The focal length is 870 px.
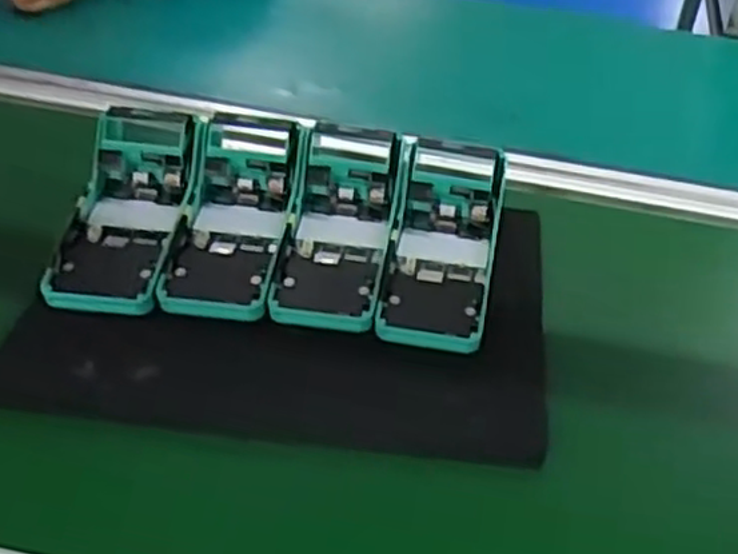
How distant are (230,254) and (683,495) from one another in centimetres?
41.8

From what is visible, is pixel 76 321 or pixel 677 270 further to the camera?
pixel 677 270

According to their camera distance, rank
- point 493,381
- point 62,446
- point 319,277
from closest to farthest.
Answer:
point 62,446 < point 319,277 < point 493,381

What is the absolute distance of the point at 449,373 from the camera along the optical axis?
26.87 inches

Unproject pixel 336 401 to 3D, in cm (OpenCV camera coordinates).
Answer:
(-2.3, 9.2, 65.1)

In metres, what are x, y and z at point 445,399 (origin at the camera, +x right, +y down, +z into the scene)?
(0.061, 0.097, 0.685)

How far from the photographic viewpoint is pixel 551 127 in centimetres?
103.0

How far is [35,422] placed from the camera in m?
0.556

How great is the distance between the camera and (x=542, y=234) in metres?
0.694

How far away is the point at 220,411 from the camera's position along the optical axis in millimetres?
603

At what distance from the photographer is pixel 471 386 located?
2.270 ft

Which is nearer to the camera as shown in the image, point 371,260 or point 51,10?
point 371,260

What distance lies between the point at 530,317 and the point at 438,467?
142mm

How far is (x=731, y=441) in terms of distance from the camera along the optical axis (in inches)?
27.92

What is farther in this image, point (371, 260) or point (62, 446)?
point (371, 260)

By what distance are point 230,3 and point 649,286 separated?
1.968ft

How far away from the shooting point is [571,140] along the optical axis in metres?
1.036

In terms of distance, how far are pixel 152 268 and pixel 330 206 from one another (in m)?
0.146

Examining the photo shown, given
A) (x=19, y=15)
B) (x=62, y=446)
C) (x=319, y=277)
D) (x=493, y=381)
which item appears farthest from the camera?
(x=19, y=15)

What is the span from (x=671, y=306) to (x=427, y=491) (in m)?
0.256

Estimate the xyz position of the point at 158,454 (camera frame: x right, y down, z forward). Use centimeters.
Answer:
(-13.6, 11.5, 58.3)

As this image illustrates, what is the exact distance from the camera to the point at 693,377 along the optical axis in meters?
0.716

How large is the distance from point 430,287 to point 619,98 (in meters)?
0.544
